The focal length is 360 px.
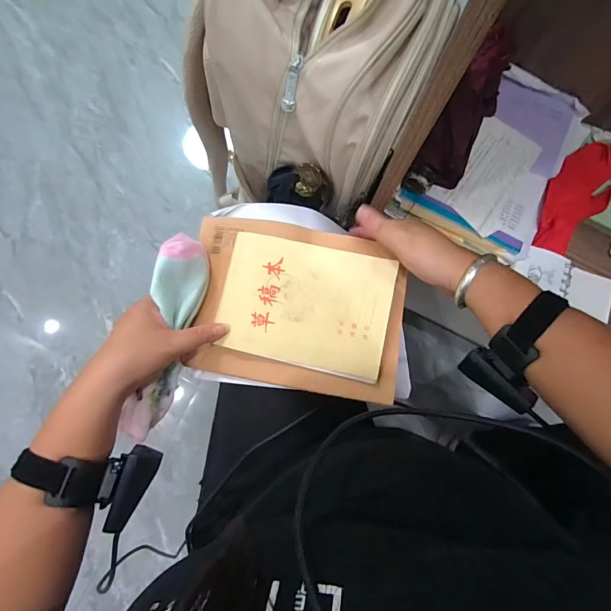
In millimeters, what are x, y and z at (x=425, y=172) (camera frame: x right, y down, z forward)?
(158, -175, 480)

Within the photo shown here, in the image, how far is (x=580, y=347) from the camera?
27.4cm

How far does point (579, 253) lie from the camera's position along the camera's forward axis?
21.61 inches

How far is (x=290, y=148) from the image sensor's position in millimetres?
428

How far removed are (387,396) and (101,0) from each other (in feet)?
4.506

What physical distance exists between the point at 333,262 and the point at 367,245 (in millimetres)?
54

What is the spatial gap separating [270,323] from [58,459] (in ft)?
0.717

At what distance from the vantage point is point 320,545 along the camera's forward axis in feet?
1.121

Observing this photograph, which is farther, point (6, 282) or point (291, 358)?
point (6, 282)

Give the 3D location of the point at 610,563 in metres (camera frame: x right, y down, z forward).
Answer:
(0.219, 0.185, 0.262)

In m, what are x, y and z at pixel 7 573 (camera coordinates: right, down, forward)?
(-0.213, 0.192, 0.261)

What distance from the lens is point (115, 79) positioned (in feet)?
3.398

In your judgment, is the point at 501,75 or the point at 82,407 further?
the point at 501,75

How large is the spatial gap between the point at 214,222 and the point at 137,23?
3.429ft

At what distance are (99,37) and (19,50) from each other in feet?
0.737

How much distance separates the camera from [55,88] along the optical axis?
1014mm

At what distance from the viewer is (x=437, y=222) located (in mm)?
521

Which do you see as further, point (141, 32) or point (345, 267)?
point (141, 32)

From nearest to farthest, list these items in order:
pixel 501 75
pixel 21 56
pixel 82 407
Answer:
pixel 82 407
pixel 501 75
pixel 21 56

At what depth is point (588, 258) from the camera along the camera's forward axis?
547mm

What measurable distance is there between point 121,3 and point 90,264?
2.599 ft

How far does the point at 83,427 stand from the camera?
1.020 ft

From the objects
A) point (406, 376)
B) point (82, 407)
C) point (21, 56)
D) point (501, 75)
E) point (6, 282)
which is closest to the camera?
point (82, 407)
